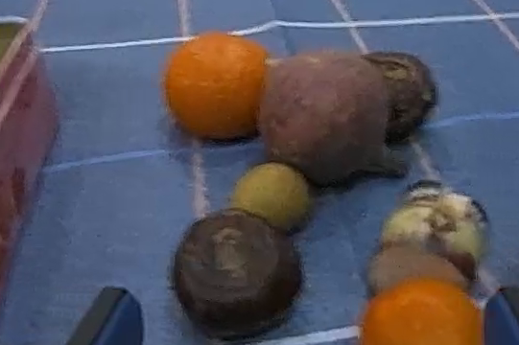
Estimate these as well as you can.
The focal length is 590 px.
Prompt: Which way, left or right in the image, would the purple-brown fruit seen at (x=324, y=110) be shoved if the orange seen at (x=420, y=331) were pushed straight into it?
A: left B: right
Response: A

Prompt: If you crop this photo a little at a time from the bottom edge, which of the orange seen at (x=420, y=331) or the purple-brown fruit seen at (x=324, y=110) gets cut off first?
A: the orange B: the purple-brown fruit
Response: A

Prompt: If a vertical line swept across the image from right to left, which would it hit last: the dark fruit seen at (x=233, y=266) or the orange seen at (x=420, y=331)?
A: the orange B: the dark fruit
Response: B

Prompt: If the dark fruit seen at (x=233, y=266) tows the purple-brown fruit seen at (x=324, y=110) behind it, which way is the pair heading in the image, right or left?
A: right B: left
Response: B

